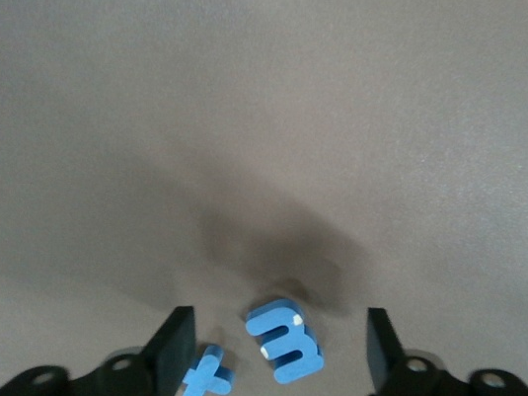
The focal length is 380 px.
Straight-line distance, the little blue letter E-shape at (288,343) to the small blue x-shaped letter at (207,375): 4.0cm.
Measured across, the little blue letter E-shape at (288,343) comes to 2.3cm.
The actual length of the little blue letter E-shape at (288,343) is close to 3.7cm.
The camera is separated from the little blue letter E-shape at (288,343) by 16.4cm.
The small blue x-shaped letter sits 16.9cm from the camera.
